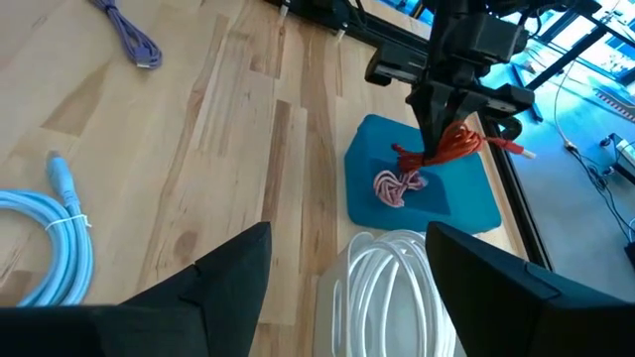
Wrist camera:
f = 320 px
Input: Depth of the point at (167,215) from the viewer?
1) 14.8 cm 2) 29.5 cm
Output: 2) 29.5 cm
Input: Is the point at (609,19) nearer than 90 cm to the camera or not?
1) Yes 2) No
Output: 2) No
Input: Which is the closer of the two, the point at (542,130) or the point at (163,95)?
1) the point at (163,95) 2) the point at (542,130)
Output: 1) the point at (163,95)
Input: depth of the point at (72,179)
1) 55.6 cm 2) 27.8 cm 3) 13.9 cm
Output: 2) 27.8 cm
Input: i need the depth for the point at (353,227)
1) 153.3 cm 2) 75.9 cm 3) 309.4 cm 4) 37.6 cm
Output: 4) 37.6 cm
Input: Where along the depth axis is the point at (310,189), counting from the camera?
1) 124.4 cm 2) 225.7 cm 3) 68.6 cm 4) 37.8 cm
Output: 4) 37.8 cm
